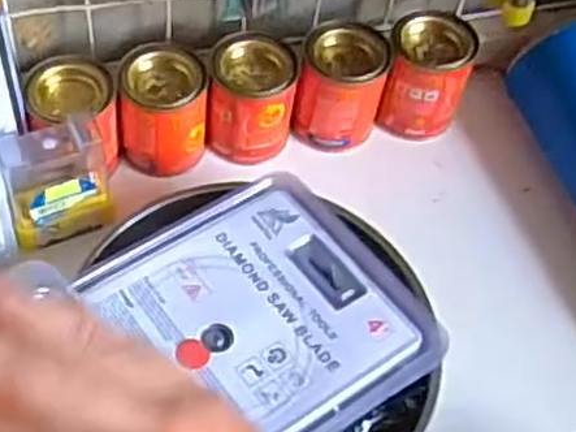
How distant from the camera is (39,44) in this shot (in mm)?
559

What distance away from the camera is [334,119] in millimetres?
552

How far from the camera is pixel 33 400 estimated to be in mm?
244

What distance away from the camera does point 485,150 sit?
1.987 feet

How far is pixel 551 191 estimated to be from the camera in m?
0.57

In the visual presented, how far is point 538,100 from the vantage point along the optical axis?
588 millimetres

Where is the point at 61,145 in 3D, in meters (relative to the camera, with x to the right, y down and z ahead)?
(-0.130, -0.041, 0.475)

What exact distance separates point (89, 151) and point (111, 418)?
0.27 metres

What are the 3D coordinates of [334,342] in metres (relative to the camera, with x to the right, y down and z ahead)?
(0.022, 0.064, 0.433)

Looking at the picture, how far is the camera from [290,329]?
43.4cm

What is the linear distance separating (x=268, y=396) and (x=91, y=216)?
0.17 meters

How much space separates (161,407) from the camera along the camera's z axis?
0.26m

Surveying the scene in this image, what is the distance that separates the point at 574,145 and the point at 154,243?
0.925 feet

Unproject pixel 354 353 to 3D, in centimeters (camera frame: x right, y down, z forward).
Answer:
(3.2, 6.9, 43.0)

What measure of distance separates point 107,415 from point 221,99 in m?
0.31

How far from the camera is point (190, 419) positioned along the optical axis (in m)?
0.27
